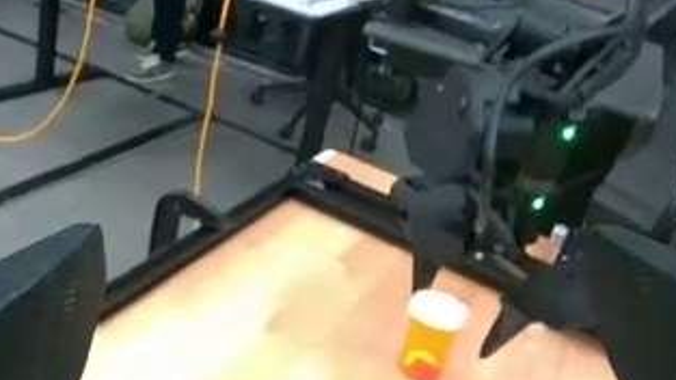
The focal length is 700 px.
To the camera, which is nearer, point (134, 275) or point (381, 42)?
point (134, 275)

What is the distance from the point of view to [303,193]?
85.8cm

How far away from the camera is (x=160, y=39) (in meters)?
3.594

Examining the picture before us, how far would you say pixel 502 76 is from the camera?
0.482 metres

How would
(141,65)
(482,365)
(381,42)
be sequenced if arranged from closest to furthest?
(482,365) < (381,42) < (141,65)

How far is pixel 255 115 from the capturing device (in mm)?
3421

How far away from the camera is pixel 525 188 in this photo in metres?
0.524

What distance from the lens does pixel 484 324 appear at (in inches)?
28.37

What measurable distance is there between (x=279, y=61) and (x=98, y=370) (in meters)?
3.292

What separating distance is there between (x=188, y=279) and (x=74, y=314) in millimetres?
578

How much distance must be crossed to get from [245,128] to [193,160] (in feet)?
1.515

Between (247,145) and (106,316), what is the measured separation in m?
2.550

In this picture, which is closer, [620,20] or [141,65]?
[620,20]

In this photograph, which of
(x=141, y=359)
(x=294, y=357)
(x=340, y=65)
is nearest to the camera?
(x=141, y=359)

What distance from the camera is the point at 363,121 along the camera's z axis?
3.308 metres

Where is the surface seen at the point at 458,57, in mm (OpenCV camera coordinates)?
(191, -214, 1134)

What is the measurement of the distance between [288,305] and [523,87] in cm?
30.4

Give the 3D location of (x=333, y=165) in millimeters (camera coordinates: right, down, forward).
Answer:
(-8, -35, 961)

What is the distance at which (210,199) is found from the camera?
2.611 m

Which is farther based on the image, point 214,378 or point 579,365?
point 579,365

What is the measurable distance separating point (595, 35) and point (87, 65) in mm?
3355

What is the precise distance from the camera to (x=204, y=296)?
0.643 meters

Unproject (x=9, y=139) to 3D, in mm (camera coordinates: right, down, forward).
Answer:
(-1302, -198, 2640)
